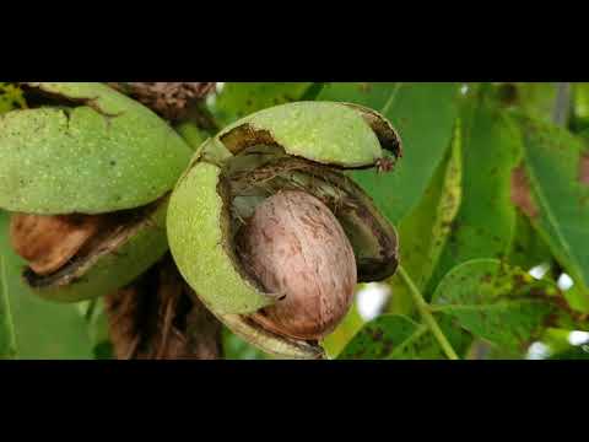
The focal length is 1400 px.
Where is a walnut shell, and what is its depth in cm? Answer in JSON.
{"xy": [300, 264], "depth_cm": 32.6}
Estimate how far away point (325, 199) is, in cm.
35.3
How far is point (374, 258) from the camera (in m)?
0.355
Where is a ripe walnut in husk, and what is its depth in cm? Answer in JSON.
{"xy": [265, 176], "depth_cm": 35.2}
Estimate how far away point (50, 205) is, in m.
0.347
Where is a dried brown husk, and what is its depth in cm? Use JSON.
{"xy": [161, 318], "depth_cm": 40.0}
